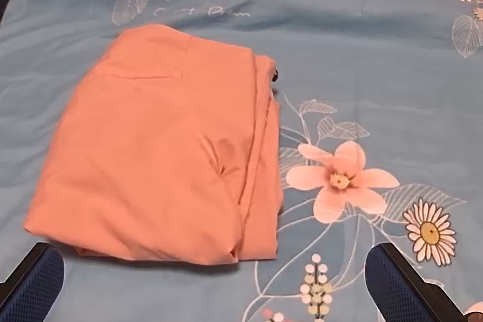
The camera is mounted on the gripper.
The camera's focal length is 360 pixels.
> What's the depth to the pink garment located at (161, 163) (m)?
0.280 m
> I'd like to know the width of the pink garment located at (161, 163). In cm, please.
20.2 cm
